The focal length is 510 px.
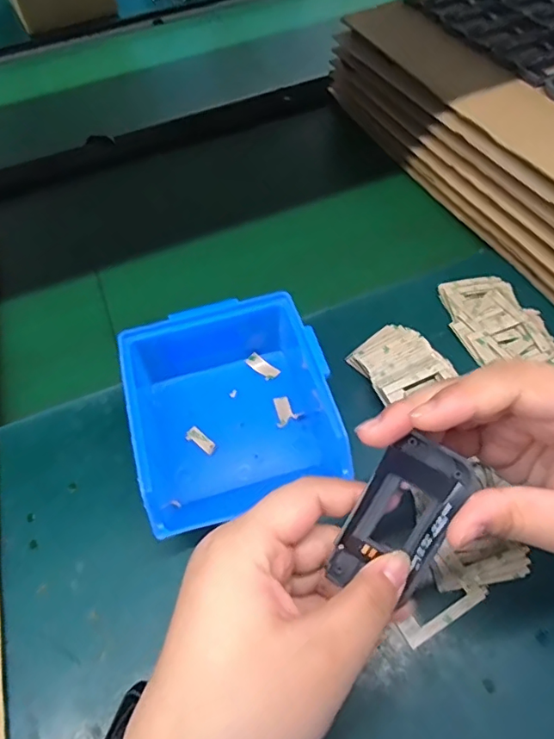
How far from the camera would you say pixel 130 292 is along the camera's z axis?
45.7cm

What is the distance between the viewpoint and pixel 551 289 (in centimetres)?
41.4

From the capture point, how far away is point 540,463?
257 mm

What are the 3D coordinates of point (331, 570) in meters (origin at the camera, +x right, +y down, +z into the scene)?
(0.024, 0.089, 0.237)

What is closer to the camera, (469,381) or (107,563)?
(469,381)

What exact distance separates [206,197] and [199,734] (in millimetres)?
572

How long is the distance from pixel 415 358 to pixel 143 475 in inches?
8.27

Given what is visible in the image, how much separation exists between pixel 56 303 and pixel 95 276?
1.70 inches

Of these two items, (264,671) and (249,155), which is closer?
(264,671)

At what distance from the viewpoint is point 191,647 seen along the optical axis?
0.197 meters

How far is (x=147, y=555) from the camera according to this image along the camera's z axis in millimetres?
327

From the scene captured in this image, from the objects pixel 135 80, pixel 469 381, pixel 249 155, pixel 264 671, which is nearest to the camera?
pixel 264 671

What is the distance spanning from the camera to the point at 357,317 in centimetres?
42.5

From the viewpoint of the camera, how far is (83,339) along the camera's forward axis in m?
0.425

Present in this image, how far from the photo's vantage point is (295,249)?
494mm

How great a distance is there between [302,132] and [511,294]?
0.351m

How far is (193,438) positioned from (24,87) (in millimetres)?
655

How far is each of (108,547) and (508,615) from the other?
23.9 cm

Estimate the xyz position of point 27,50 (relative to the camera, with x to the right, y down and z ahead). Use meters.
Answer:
(-0.384, -0.490, 0.741)

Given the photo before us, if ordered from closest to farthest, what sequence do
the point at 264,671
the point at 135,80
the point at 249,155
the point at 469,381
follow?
1. the point at 264,671
2. the point at 469,381
3. the point at 249,155
4. the point at 135,80

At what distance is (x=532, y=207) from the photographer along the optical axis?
0.410m

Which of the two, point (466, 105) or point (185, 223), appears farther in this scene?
point (185, 223)

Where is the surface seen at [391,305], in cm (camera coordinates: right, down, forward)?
(9.5, -5.4, 42.9)
